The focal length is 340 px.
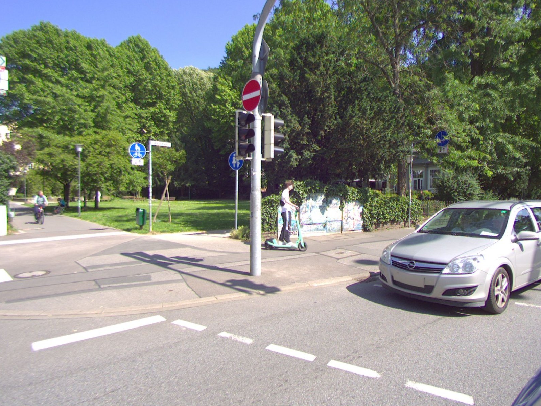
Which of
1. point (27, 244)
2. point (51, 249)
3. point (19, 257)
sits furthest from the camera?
point (27, 244)

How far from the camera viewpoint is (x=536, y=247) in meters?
4.98

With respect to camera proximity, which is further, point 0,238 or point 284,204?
point 0,238

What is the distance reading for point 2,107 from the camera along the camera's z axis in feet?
193

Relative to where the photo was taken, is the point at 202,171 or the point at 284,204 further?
the point at 202,171

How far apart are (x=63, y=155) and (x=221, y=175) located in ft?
152

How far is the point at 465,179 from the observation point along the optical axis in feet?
55.1

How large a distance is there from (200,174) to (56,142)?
42185 millimetres

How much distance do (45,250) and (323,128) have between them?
9.27 metres

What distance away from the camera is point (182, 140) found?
67.0m

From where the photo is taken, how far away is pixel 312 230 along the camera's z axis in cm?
1167

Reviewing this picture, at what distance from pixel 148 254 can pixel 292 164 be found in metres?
5.40

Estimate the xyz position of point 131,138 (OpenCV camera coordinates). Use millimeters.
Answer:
(-27074, -12005, 66462)

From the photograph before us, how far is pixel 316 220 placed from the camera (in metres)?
11.7

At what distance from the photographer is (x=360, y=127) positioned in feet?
35.8

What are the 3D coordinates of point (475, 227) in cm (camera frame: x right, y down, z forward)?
(378, 44, 604)

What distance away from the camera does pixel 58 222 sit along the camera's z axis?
18395 millimetres

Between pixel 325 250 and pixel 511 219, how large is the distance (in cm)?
472

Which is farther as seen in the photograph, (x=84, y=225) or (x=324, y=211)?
(x=84, y=225)

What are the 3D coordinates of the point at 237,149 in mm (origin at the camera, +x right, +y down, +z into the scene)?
(-600, -951, 6173)

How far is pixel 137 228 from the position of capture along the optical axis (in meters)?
14.0

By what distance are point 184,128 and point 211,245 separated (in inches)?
2695

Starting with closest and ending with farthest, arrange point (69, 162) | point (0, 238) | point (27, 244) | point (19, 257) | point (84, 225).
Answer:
point (19, 257), point (27, 244), point (0, 238), point (84, 225), point (69, 162)
